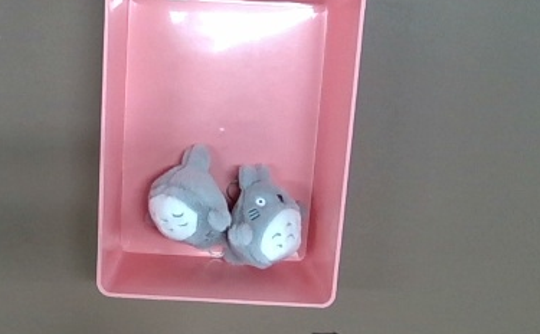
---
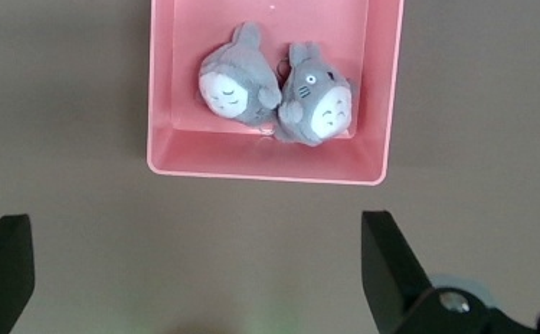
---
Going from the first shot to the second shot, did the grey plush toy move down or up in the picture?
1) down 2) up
2)
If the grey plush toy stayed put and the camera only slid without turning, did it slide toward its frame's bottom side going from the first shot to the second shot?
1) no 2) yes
2)
